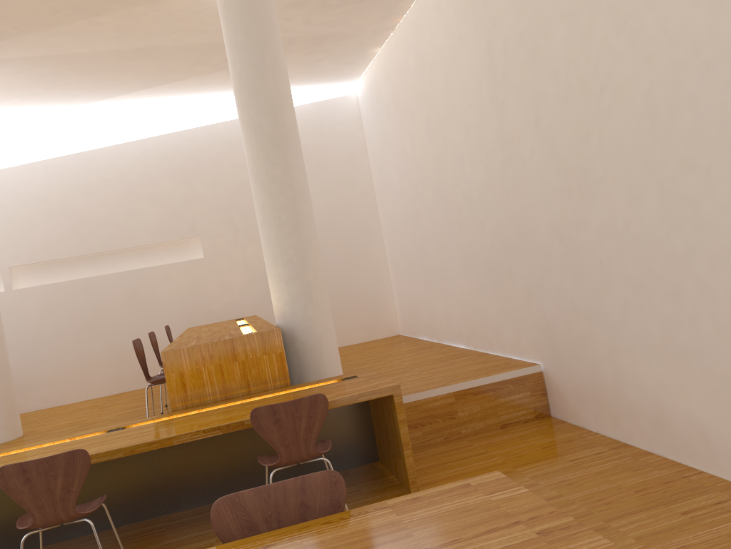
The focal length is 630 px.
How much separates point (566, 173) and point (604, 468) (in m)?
1.68

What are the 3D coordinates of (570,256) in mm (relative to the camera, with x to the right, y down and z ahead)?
(1263, -108, 3897)

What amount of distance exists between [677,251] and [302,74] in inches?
207

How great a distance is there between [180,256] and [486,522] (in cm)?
677

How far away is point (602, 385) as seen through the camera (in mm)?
3804

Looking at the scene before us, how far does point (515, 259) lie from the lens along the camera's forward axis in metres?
4.63

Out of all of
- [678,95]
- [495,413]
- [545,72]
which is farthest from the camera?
[495,413]

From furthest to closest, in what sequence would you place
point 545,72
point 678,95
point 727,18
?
point 545,72, point 678,95, point 727,18

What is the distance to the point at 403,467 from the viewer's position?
3.54m

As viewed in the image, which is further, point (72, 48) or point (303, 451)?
point (72, 48)

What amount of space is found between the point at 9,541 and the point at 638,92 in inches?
166

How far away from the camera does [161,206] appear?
24.6 feet

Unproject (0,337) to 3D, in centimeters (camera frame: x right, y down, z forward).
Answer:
(-316, 55, 548)

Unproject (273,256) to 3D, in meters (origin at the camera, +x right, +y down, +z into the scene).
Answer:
(-0.68, -0.13, 4.63)

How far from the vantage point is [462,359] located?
209 inches

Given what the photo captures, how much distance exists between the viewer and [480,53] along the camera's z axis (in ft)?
15.0

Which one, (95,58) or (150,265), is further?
(150,265)

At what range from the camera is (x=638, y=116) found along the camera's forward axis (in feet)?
10.1

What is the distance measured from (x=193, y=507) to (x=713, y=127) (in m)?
3.49

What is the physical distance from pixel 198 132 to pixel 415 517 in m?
6.77

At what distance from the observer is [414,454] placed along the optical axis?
13.7 feet

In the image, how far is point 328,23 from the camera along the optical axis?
582 cm

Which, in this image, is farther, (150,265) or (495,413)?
(150,265)
